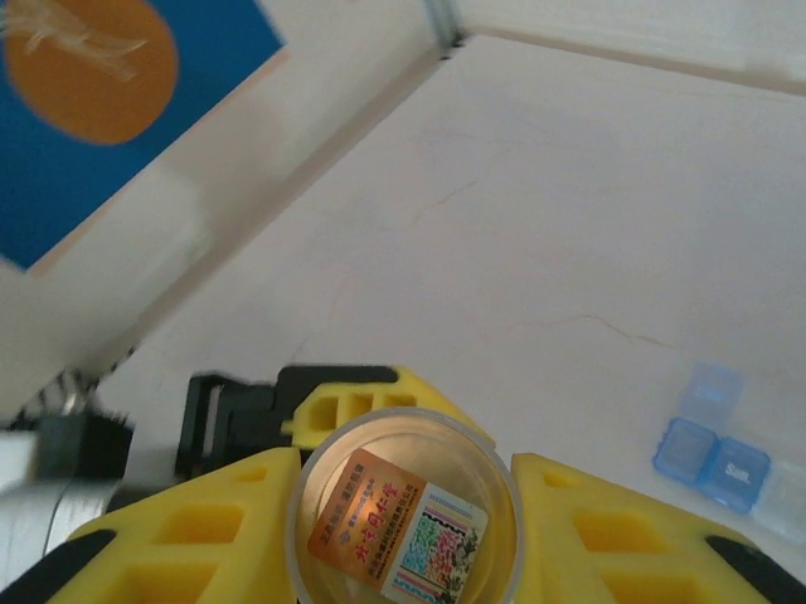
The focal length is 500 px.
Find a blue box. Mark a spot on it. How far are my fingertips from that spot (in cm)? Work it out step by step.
Where the fingertips would meet: at (407, 478), depth ≈ 9.4 cm
Blue box: at (734, 472), depth ≈ 29.7 cm
Ahead = object depth − fingertip depth = 29.7 − 9.4 = 20.3 cm
Right of the fingertips ≈ 20.2 cm
Down from the fingertips ≈ 7.0 cm
Total distance = √(ahead² + right² + down²) = √(20.3² + 20.2² + 7.0²) = 29.5 cm
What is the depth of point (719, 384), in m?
0.347
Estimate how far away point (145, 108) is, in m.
0.556
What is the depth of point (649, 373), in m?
0.369
